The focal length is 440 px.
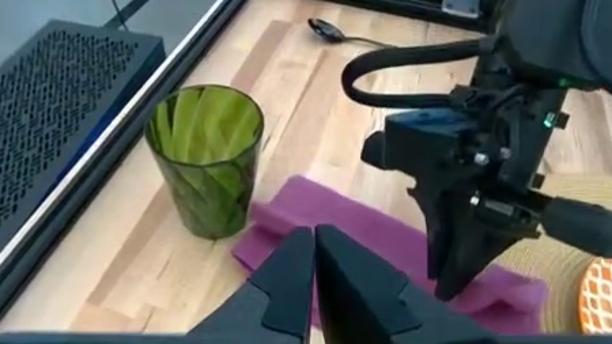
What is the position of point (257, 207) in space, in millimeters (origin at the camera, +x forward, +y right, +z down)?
(398, -44, 32)

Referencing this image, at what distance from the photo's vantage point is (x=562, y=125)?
0.31 meters

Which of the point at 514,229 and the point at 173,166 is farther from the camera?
the point at 173,166

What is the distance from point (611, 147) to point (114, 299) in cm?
54.1

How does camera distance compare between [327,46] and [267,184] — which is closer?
[267,184]

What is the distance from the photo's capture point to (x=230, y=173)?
32.3cm

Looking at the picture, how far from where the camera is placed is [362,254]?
8.7 cm

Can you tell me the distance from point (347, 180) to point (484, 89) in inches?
7.72

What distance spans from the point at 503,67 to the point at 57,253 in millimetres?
374

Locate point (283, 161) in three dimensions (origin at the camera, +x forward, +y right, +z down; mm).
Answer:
(460, -24, -11)

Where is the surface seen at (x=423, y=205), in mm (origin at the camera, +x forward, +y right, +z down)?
(302, 78, 23)

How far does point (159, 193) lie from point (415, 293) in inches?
15.11

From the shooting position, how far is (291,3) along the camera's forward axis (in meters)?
0.66

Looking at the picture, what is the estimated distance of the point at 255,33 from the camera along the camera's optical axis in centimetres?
60.6

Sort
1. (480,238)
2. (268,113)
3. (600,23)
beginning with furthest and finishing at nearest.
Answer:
(268,113), (480,238), (600,23)

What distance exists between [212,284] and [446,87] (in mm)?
380

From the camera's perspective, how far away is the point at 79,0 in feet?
6.50

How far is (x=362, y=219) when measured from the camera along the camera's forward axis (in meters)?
0.41

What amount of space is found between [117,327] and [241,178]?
0.498 ft

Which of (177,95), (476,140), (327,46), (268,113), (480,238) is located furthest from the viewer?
(327,46)

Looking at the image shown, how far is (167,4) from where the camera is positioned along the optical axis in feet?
6.66

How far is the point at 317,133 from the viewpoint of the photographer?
49.2 centimetres
